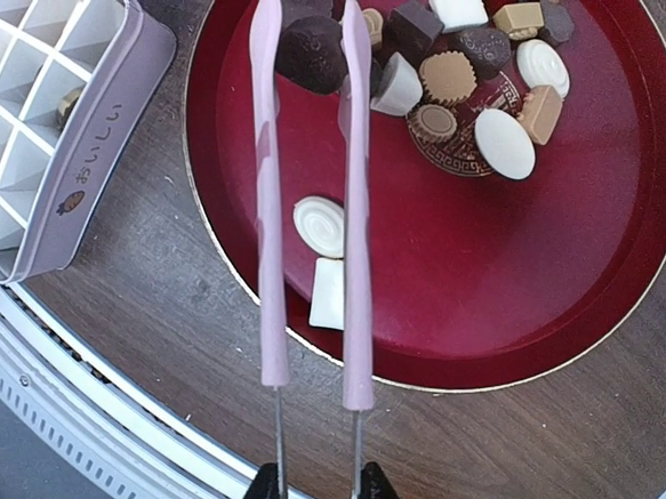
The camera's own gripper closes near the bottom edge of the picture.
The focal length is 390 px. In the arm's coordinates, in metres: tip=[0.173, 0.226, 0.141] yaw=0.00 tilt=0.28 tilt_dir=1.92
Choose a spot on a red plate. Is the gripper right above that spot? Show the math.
Red plate: at (505, 276)
Where the gripper would land: (340, 340)
Error right in the image ≈ 0.096 m
Error up in the image ≈ 0.032 m
Image right, in the arm's axes = (cos(yaw), sin(yaw)) = (cos(0.00), sin(0.00)) = (1.000, 0.000)
Image up, in the arm's axes = (-sin(yaw), cos(yaw)) = (0.000, 1.000)
Move = error right · image right + error up · image up = 0.096 · (1.000, 0.000) + 0.032 · (0.000, 1.000) = (0.096, 0.032) m
Goal = tip + move = (0.173, 0.226) + (0.096, 0.032) = (0.269, 0.258) m
Distance to move = √(0.096² + 0.032²) = 0.101 m
Lined up (within 0.02 m)? 0.101 ≥ 0.02, so no
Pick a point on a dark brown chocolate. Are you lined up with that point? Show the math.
Dark brown chocolate: at (487, 46)
Where the gripper would land: (340, 340)
Error right in the image ≈ 0.080 m
Error up in the image ≈ 0.157 m
Image right, in the arm's axes = (cos(yaw), sin(yaw)) = (cos(0.00), sin(0.00)) = (1.000, 0.000)
Image up, in the arm's axes = (-sin(yaw), cos(yaw)) = (0.000, 1.000)
Move = error right · image right + error up · image up = 0.080 · (1.000, 0.000) + 0.157 · (0.000, 1.000) = (0.080, 0.157) m
Goal = tip + move = (0.173, 0.226) + (0.080, 0.157) = (0.253, 0.383) m
Distance to move = √(0.080² + 0.157²) = 0.176 m
Lined up (within 0.02 m)? 0.176 ≥ 0.02, so no
